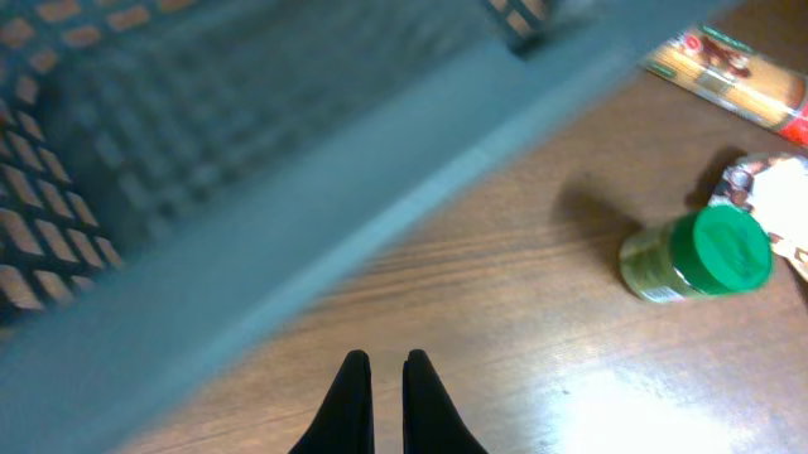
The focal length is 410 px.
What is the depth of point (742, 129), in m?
0.44
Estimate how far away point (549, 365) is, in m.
0.33
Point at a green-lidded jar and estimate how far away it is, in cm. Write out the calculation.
Pixel: (700, 257)
Edge pixels: (690, 215), (700, 297)
Size in the image = sqrt((700 - 690)^2 + (297 - 215)^2) = 83 px
Actual size ≈ 6.2 cm
Depth = focal length * actual size / size in the image = 410 * 6.2 / 83 = 30.6 cm
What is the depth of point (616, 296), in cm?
36.0
